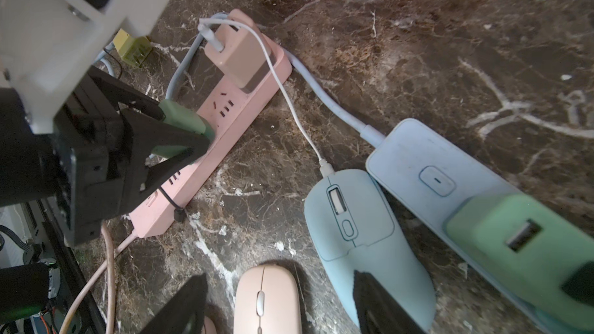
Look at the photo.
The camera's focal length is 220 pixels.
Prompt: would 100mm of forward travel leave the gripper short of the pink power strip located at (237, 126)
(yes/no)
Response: Yes.

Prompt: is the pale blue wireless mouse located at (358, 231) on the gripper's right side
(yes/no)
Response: Yes.

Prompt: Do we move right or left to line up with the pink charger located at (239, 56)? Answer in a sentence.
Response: The pink charger located at (239, 56) lies to the gripper's left.

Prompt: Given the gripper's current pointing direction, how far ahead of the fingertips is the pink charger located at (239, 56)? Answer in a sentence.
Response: Along the tool axis, the pink charger located at (239, 56) sits beyond the tool tip by 116mm.

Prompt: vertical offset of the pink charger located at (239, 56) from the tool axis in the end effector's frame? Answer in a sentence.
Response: The gripper's vertical error to the pink charger located at (239, 56), expressed in its own frame, is 80mm up.

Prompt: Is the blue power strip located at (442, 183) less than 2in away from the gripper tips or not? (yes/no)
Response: No.

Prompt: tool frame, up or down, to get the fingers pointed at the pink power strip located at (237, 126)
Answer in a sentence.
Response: For pointing at the pink power strip located at (237, 126), the required vertical shift in the gripper frame is up.

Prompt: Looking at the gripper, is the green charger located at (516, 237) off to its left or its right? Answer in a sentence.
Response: In the photo, the green charger located at (516, 237) is found to the right of the gripper.

